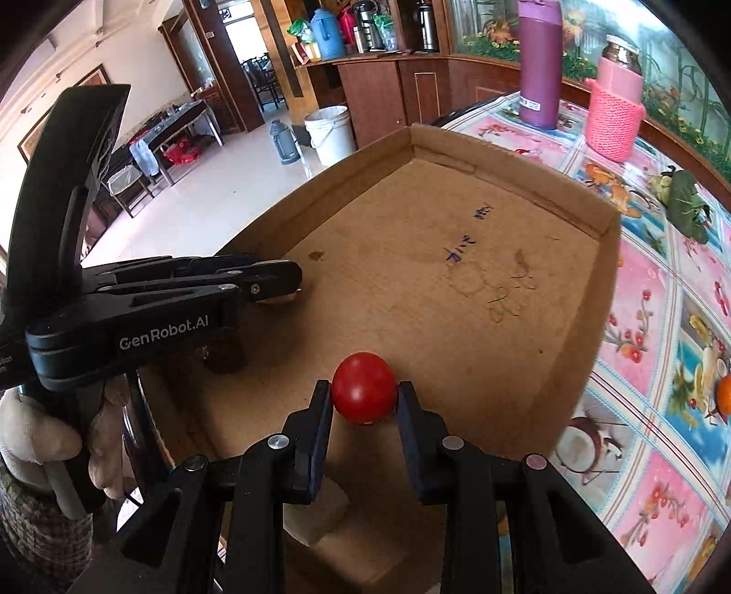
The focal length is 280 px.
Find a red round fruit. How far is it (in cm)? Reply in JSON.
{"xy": [364, 387], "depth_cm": 10.9}
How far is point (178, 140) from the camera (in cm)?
268.0
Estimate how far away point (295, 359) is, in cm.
15.6
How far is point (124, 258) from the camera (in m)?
1.901
